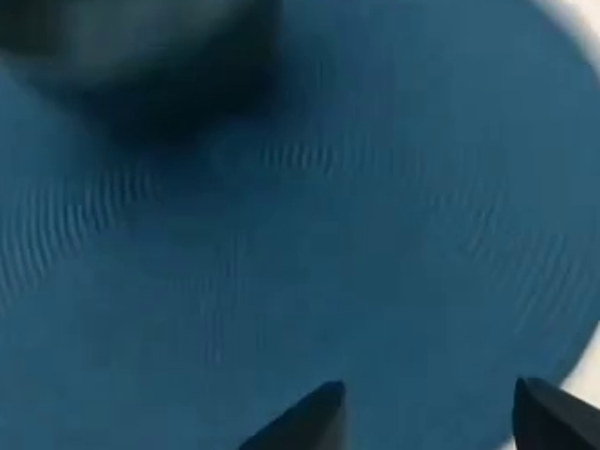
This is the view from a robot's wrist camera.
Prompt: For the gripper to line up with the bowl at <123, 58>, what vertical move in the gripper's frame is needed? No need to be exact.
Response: For the arm to point straight at the bowl at <123, 58>, its up/down shift in the gripper's own frame is 66 millimetres up.

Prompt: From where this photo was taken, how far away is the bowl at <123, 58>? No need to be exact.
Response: From where the picture was taken, the bowl at <123, 58> is about 232 millimetres away.

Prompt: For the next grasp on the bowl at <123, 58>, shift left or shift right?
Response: In this image, the bowl at <123, 58> sits on the gripper's left.

